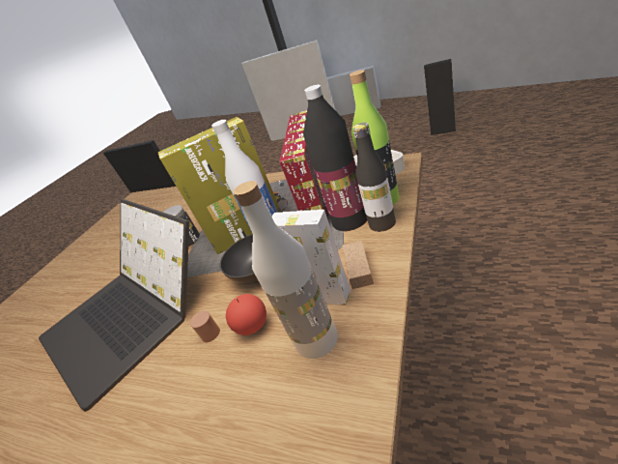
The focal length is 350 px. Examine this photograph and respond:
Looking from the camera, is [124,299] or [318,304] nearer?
[318,304]

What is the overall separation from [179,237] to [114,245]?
0.541 meters

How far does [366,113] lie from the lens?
2.325ft

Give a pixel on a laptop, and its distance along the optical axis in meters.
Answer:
(125, 306), 0.801 meters

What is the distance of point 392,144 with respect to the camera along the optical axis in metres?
2.446

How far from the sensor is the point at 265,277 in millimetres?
456

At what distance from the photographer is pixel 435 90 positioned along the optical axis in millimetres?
2188

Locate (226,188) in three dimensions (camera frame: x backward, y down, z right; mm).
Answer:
(-812, -103, -193)

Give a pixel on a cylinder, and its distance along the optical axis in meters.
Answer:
[205, 326], 0.631 meters

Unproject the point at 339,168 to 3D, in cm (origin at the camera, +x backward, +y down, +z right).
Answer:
(-70.2, -12.8, 6.1)

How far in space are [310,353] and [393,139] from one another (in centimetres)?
221.8

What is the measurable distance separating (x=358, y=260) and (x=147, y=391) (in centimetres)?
44.1

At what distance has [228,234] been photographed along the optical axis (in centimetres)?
86.6

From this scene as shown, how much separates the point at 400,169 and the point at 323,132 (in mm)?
343

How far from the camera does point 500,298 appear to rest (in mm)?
1233

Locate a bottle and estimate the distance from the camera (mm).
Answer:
(373, 182), 685 mm

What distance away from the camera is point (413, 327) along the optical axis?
1.246 m

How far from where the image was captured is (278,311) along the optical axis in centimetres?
50.1

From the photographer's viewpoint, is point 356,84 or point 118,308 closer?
point 356,84

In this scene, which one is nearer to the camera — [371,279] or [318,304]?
[318,304]
